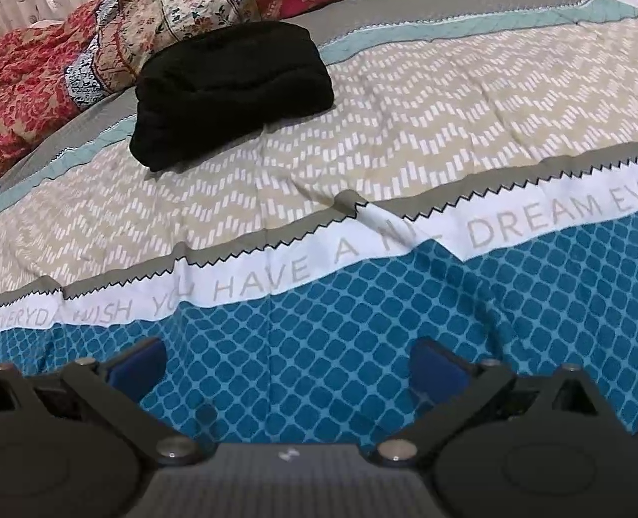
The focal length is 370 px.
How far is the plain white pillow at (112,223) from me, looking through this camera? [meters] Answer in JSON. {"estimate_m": null}
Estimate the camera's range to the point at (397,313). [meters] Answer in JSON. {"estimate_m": 0.183}
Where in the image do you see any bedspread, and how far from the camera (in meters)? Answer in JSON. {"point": [395, 169], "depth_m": 0.252}
